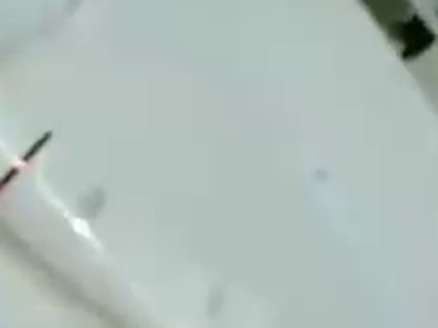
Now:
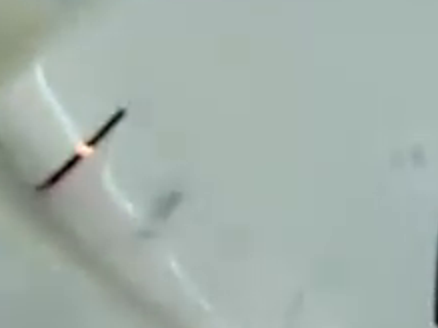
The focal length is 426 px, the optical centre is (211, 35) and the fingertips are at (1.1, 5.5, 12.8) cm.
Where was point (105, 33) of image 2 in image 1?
[29, 73]
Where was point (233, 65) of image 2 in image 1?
[141, 98]
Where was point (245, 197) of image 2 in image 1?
[162, 206]
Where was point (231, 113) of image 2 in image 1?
[143, 137]
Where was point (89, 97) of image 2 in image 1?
[20, 120]
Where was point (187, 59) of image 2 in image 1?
[101, 93]
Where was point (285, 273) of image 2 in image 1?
[207, 272]
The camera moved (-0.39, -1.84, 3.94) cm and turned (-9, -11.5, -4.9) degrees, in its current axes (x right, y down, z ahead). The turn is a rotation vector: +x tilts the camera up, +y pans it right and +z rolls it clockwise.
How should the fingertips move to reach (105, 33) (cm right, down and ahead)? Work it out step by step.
In image 1: (29, 73)
Lens distortion: too large to triangulate
Depth by eye ≈ 19.0 cm
Right of the camera = (x - centre x) * depth / focal length = (105 - 211) * 19.0 / 426 = -4.7 cm
Down from the camera = (y - centre y) * depth / focal length = (33 - 35) * 19.0 / 426 = -0.1 cm
Offset = (right, down, depth) - fingertips = (-4.7, -0.1, 19.0) - (1.1, 5.5, 12.8) = (-5.8, -5.6, 6.2) cm
Between the fingers? no
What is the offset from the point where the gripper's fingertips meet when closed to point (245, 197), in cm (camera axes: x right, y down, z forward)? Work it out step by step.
In image 1: (162, 206)
Lens distortion: large, but it has little effect on this depth
Without the rotation = (162, 206) rotated by (9, 11.5, 4.9) degrees = (237, 131)
Parallax in y = 131 - 197 = -66 px
Pixels from centre = 131 - 35 = 96 px
Depth = (focal length * move down - pixels from centre * move ahead) / parallax = (426 * (-1.84) - 96 * 3.94) / (-66) = (-783.84 - 378.24) / (-66) = -1162.08 / (-66) = 17.6 cm
Right of the camera ≈ 1.5 cm
Down from the camera ≈ 7.0 cm
Offset = (right, down, depth) - fingertips = (1.5, 7.0, 17.6) - (1.1, 5.5, 12.8) = (0.4, 1.5, 4.8) cm
Between the fingers? no
